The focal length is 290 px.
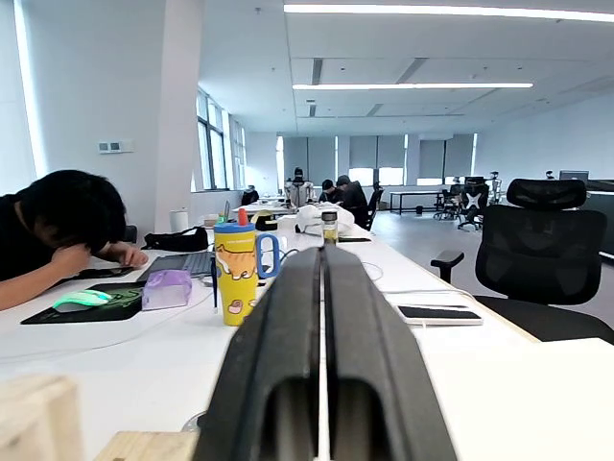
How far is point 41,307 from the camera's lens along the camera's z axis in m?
0.730

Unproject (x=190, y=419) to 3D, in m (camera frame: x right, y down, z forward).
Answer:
(-0.149, 0.213, 0.360)

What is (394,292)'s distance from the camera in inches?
30.59

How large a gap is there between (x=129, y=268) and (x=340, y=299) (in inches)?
47.34

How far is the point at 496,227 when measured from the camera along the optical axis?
1.401 metres

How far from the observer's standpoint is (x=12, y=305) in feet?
2.385

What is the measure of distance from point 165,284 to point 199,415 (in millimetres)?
431

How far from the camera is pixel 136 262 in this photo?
3.476ft

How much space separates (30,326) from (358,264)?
2.801ft

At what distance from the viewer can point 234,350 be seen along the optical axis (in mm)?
62

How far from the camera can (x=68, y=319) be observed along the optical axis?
2.165 ft

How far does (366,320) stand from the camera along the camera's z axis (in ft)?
0.208

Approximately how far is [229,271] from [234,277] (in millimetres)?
15

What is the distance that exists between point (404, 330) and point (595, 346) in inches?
25.51

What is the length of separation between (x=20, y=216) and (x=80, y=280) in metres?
0.247

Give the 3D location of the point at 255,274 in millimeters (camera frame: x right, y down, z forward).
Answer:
(-118, 58, 617)

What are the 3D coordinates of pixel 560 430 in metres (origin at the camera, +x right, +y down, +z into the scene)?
(0.280, 0.207, 0.322)

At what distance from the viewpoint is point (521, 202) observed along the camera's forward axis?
1.387 m
